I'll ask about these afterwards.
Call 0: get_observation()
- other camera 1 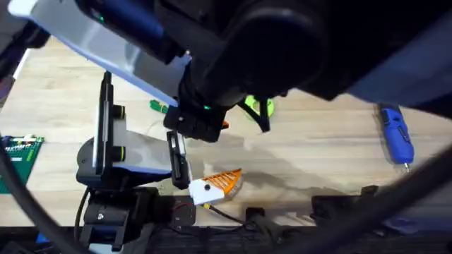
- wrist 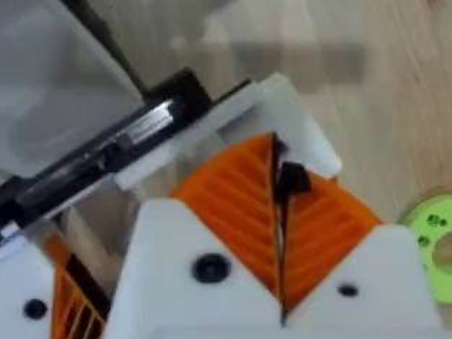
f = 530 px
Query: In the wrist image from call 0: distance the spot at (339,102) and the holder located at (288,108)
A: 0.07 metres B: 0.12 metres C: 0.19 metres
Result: C
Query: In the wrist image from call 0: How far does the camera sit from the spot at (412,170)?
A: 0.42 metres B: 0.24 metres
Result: A
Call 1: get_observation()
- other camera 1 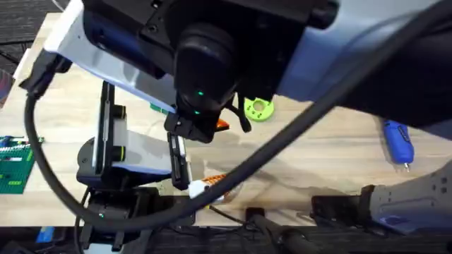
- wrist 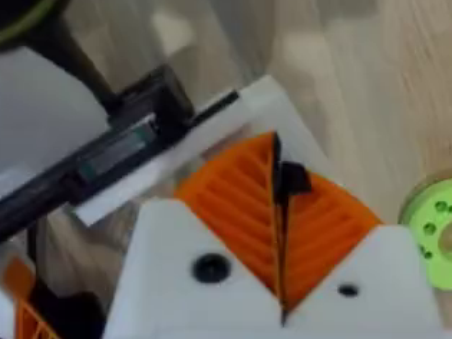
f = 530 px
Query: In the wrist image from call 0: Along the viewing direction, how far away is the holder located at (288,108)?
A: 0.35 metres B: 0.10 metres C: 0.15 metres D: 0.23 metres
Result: D
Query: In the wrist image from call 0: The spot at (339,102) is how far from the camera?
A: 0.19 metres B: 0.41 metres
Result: B
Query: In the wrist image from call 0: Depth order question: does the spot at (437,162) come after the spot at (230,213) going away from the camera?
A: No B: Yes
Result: B
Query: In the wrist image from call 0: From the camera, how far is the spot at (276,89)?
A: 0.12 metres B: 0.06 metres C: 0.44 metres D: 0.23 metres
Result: D
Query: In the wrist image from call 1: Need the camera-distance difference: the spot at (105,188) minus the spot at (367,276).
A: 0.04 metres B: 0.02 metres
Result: A
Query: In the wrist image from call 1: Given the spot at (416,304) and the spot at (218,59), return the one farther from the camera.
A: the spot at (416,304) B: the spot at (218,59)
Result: B
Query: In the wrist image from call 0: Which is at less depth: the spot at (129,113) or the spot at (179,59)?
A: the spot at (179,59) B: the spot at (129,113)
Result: B
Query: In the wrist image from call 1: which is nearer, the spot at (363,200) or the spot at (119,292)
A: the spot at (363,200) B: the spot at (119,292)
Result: B
